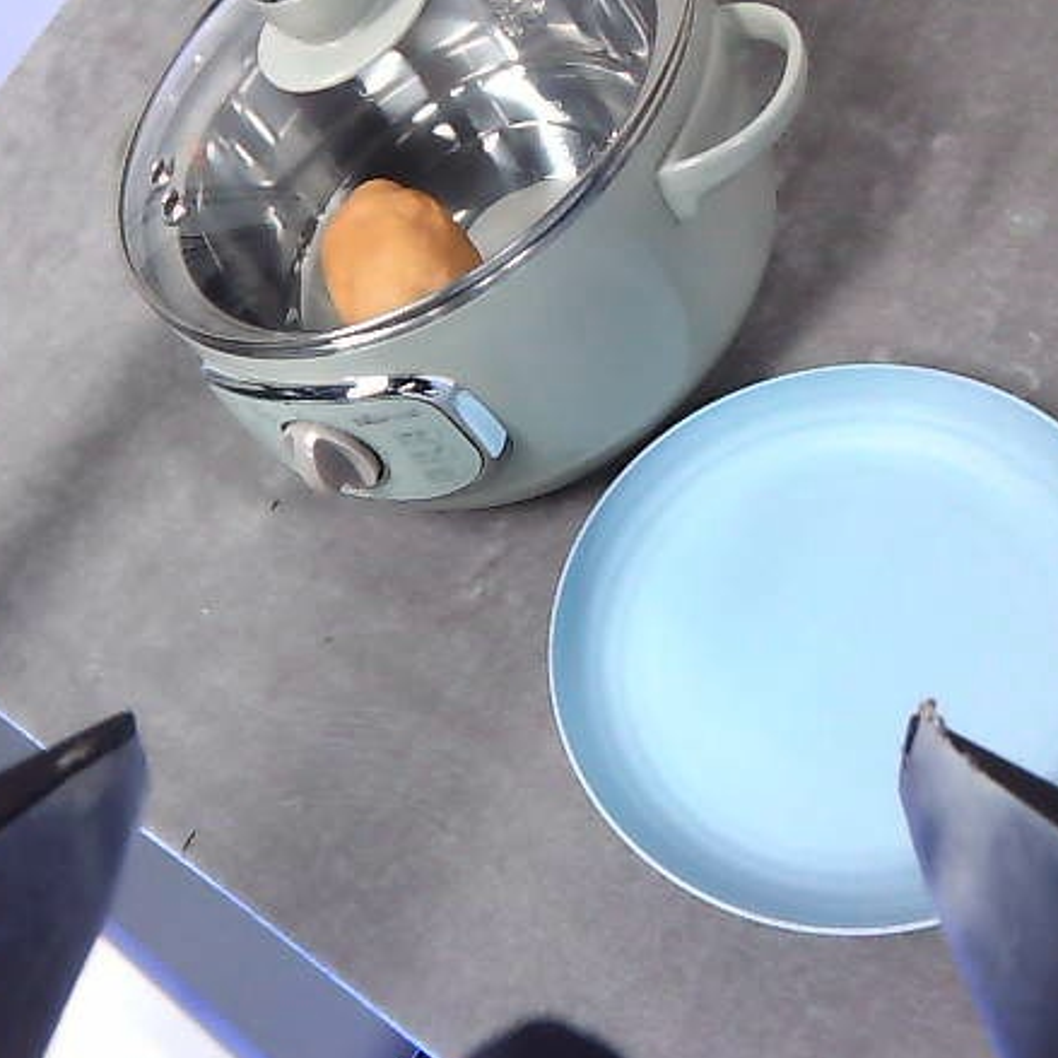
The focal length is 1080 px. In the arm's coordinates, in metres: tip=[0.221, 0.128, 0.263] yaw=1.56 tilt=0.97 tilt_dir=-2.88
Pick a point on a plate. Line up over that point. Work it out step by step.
Plate: at (861, 632)
Where the gripper would land: (817, 1022)
Gap right in the picture ≈ 0.034 m
Gap up in the picture ≈ 0.123 m
Picture right, in the arm's axes = (cos(yaw), sin(yaw)) = (cos(1.56), sin(1.56)) = (0.011, 1.000)
Picture up, in the arm's axes = (-sin(yaw), cos(yaw)) = (-1.000, 0.011)
Move = gap right · picture right + gap up · picture up = 0.034 · (0.011, 1.000) + 0.123 · (-1.000, 0.011) = (-0.123, 0.035) m
Goal = tip + move = (0.221, 0.128) + (-0.123, 0.035) = (0.098, 0.163) m
Distance to move = √((-0.123)² + 0.035²) = 0.128 m
Lined up to begin with (within 0.02 m)? 0.128 ≥ 0.02, so no
